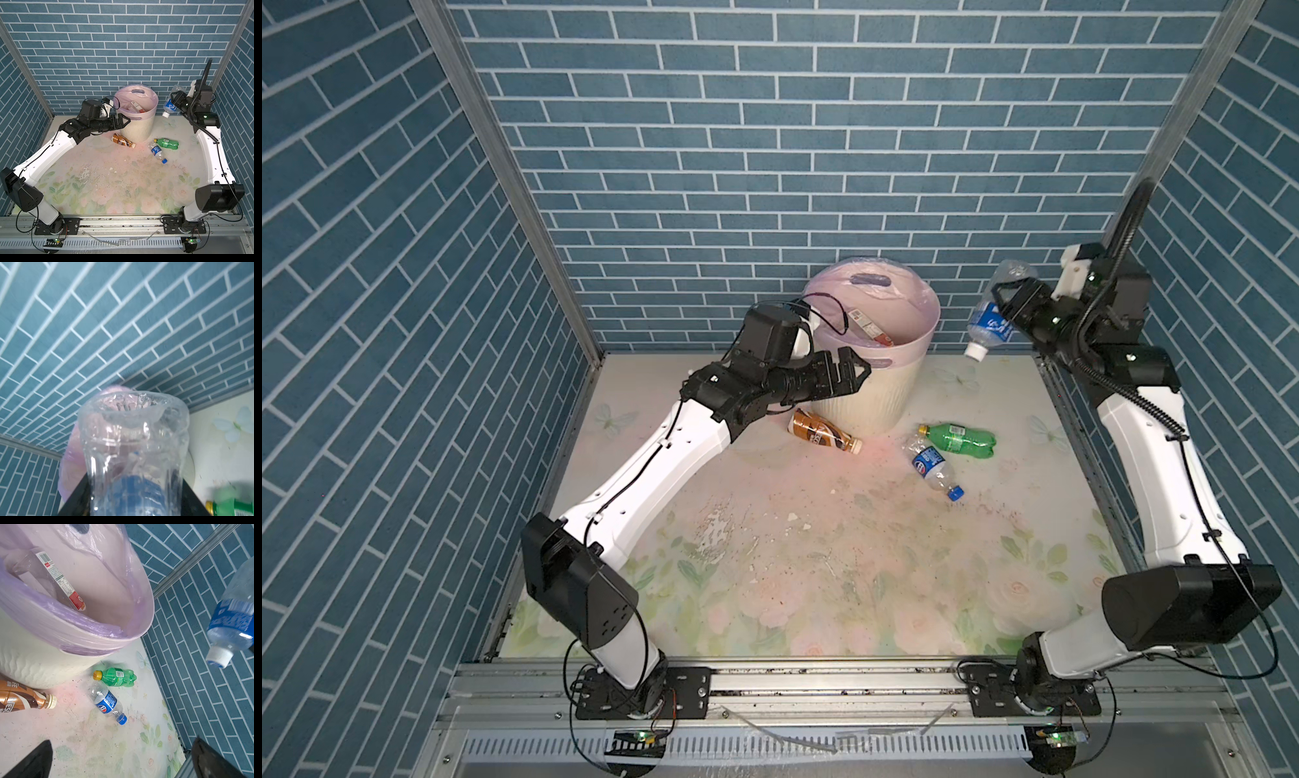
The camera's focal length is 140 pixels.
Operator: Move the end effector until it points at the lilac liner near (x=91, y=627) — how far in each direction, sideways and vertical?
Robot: 0.028 meters to the left, then 0.054 meters up
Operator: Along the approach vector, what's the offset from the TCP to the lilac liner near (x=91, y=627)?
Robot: About 0.078 meters
